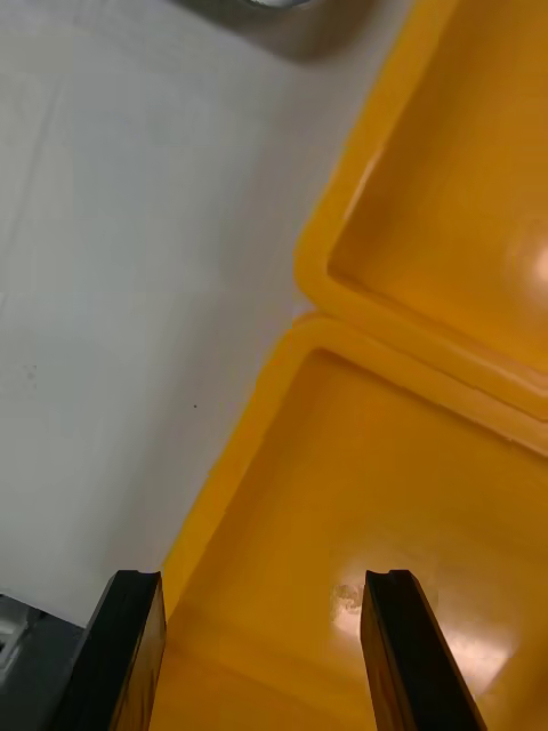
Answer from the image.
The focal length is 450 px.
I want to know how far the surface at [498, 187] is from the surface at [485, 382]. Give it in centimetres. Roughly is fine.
12 cm
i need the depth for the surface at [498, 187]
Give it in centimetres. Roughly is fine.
25 cm
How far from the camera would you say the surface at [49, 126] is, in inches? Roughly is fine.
10 in
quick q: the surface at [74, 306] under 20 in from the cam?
Yes
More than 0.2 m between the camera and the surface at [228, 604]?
Yes
